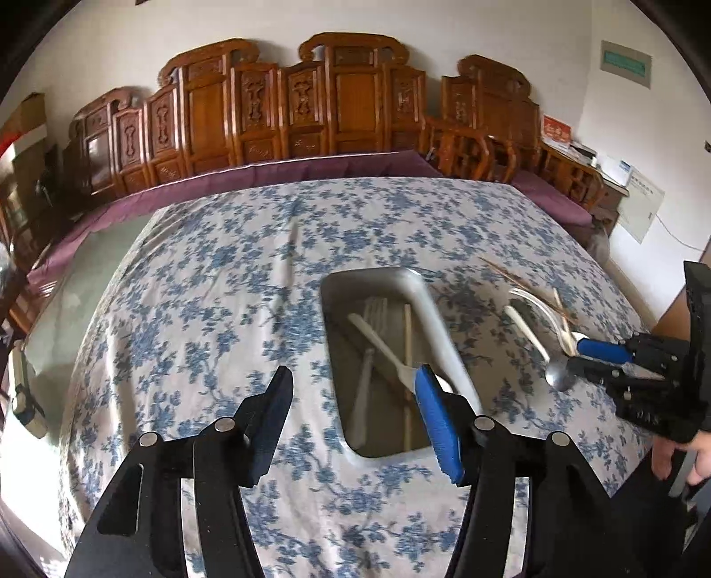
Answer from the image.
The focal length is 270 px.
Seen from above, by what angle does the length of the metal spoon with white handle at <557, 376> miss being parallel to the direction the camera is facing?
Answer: around 14 degrees
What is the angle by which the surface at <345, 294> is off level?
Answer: around 70 degrees
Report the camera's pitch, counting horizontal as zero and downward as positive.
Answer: around 44 degrees
